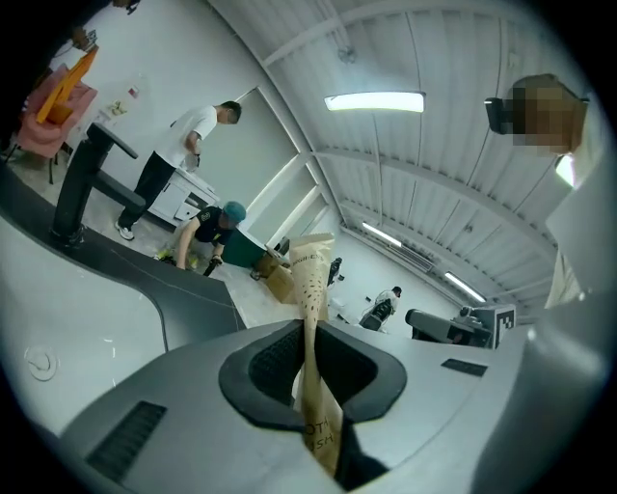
Please verify whether the lens is less than 170 cm from the spot at [230, 177]. no
I need the actual distance from the spot at [247, 166] to the spot at [275, 309], not the on-screen one. Give it in cm. Just the number. 272
From the camera, how far is the spot at [202, 165]? Give it in cm. Just the number. 197
Of the spot at [278, 265] and the spot at [383, 152], which has the smaller depth? spot at [383, 152]
I'd like the distance from the camera to the spot at [275, 309]. Give it in cm. Just the number. 229
What's the straight distance from the spot at [390, 224] over to the spot at [278, 265]? Give it in cm. Just the number. 298
Is the gap between the camera and the spot at [247, 166] smaller than 500 cm? yes
The spot at [390, 224] — depth? Give it in cm. Just the number. 345
